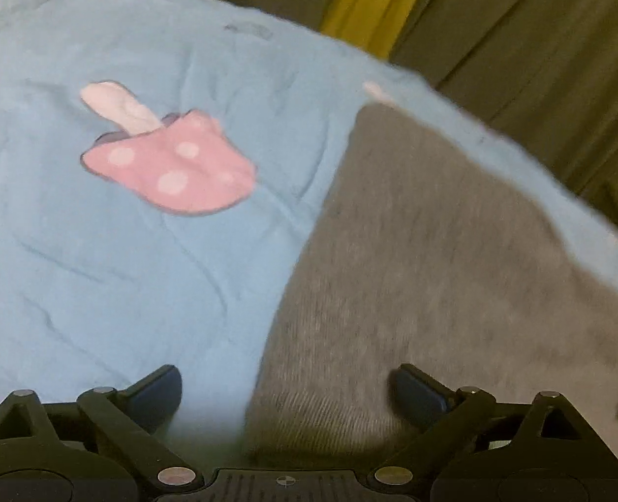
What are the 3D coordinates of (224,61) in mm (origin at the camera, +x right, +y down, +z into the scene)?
(-75, -179, 307)

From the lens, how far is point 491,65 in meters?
1.030

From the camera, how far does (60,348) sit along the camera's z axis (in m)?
0.123

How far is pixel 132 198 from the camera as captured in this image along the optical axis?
179 mm

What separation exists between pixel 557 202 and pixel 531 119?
841mm

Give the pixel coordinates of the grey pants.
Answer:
(430, 270)

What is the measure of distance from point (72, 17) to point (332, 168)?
0.327 m

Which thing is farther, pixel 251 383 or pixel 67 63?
pixel 67 63

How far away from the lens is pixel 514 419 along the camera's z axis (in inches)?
3.19

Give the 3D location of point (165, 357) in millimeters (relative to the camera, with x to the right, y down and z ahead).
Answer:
(-60, 44, 142)

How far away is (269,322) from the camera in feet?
0.569

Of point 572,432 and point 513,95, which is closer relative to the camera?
point 572,432

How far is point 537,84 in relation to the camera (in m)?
1.021

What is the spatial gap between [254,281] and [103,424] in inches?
4.66

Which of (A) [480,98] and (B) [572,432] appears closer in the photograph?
(B) [572,432]

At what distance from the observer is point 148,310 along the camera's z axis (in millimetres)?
151

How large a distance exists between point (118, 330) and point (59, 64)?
0.795 feet

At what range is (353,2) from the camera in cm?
92.3
